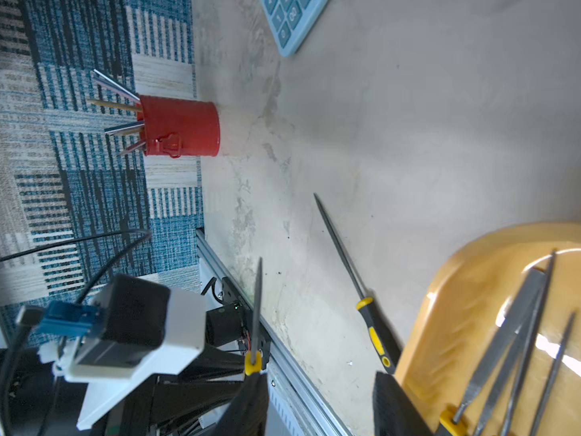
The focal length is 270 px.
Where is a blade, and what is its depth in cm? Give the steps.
Location: (338, 245)
Endpoints: (314, 193), (363, 299)
Apparent span = sqrt((363 - 314)**2 + (299 - 193)**2) = 117 px
Actual span ~ 11.6 cm
Depth = focal length * actual span / apparent span = 270 * 11.6 / 117 = 26.8 cm
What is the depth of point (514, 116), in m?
0.144
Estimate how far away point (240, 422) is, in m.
0.071
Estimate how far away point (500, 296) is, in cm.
15.7
